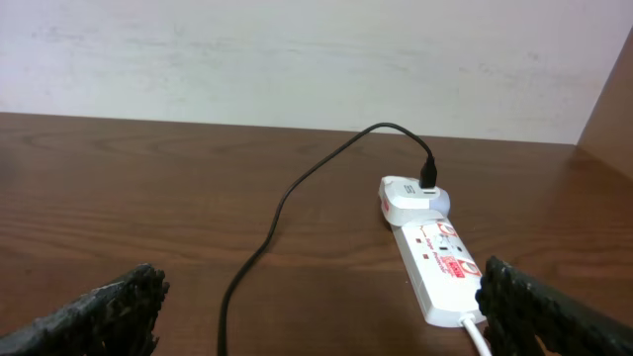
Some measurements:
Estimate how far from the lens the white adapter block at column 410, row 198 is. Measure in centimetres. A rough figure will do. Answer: about 34 centimetres
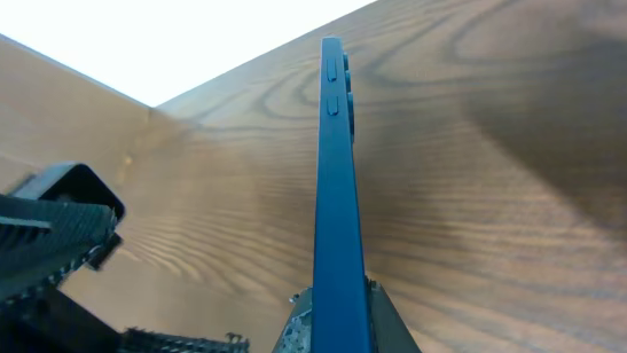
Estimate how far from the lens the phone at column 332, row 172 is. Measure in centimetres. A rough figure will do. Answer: about 10 centimetres
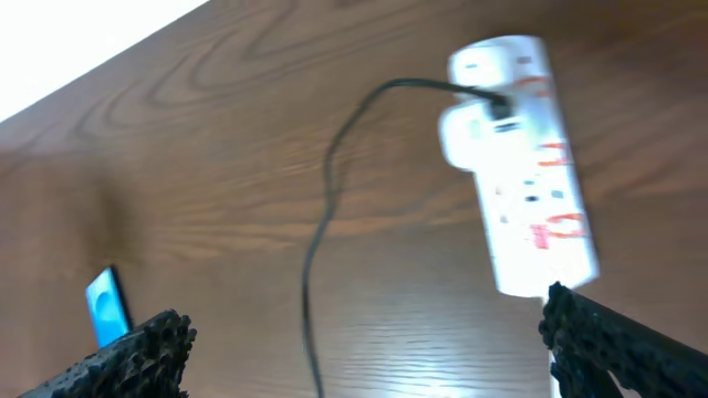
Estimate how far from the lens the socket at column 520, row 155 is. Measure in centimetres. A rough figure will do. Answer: about 27 centimetres
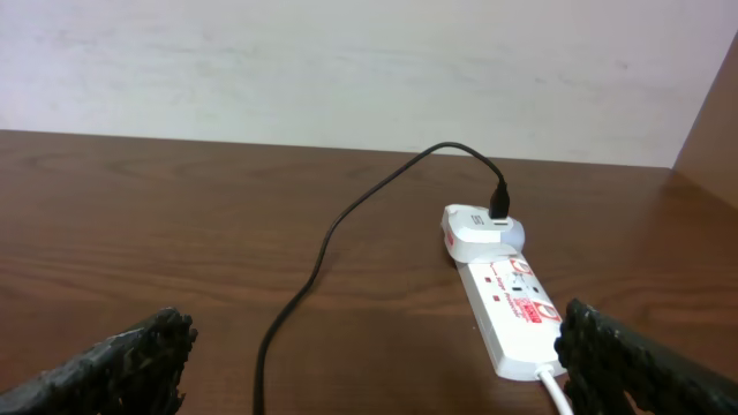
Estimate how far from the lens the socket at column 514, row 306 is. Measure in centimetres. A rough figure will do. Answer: about 30 centimetres
